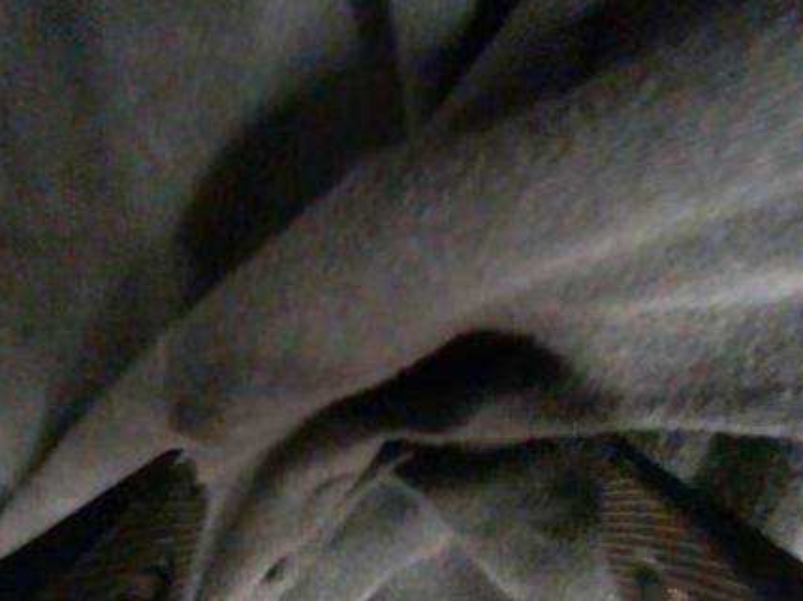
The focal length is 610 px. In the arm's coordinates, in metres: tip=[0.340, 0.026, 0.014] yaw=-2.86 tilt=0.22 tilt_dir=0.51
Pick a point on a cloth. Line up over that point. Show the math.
Cloth: at (365, 209)
Spot straight below the gripper: (409, 450)
Offset right in the picture ~ -0.005 m
Offset up in the picture ~ 0.045 m
Picture right, in the arm's axes = (cos(yaw), sin(yaw)) = (cos(-2.86), sin(-2.86)) = (-0.961, -0.278)
Picture up, in the arm's axes = (-sin(yaw), cos(yaw)) = (0.278, -0.961)
Move = offset right * picture right + offset up * picture up = -0.005 * (-0.961, -0.278) + 0.045 * (0.278, -0.961) = (0.017, -0.042) m
Goal = tip + move = (0.340, 0.026) + (0.017, -0.042) = (0.357, -0.016) m
Length of the move = sqrt(0.017**2 + (-0.042)**2) = 0.045 m
Lined up before moving (within 0.02 m)? 0.045 >= 0.02, so no
